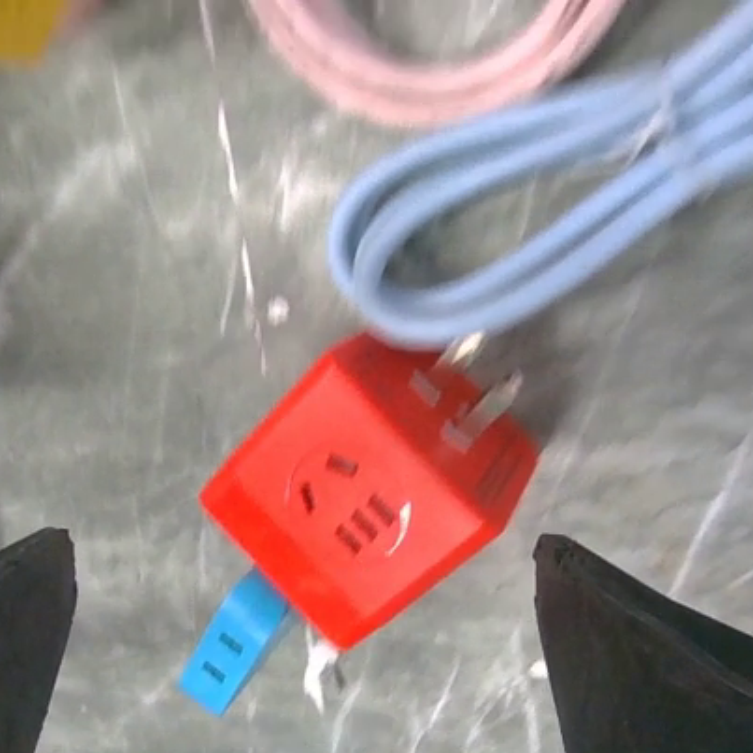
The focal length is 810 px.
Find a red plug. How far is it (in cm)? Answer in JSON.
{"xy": [369, 486], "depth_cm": 19.5}
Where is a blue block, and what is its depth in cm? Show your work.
Position in the image: (249, 621)
Endpoints: (209, 624), (261, 660)
Size in the image = sqrt((261 - 209)**2 + (660 - 624)**2) = 63 px
Physical size ~ 1.8 cm
Depth = focal length * physical size / size in the image = 810 * 1.8 / 63 = 23.1 cm
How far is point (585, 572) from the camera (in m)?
0.118
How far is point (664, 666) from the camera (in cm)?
8.7
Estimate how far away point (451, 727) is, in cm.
28.5
